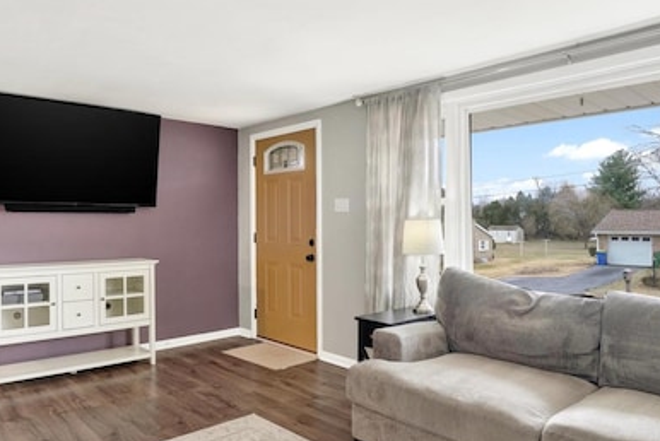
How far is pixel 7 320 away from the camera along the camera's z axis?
3.67m

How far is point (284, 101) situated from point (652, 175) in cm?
268

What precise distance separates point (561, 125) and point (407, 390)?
2.02 metres

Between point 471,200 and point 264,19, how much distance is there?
2.00 metres

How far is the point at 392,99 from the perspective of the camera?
13.2ft

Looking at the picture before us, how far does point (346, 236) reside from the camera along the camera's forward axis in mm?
4436

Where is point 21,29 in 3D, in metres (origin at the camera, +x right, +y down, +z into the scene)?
(-1.65, -1.02, 2.66)

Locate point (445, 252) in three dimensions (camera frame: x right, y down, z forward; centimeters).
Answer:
(82, 23, 379)

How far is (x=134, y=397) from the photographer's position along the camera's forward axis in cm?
355

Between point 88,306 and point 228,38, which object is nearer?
point 228,38

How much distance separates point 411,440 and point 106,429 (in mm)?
1785

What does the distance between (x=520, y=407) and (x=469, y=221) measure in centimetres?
176

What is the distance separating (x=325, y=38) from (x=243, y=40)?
465mm

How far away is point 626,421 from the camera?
2072 millimetres

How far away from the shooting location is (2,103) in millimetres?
3785

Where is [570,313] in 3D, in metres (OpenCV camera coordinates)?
(1.24, 0.49, 2.78)

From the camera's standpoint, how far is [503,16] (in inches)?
106

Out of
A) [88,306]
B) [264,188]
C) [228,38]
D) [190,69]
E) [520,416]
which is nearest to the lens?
[520,416]

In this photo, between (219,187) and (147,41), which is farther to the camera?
(219,187)

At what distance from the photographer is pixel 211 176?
5.32 m

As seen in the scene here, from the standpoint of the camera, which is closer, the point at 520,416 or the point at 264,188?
the point at 520,416

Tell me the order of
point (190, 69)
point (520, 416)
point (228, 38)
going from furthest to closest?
point (190, 69), point (228, 38), point (520, 416)

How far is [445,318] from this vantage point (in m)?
3.22
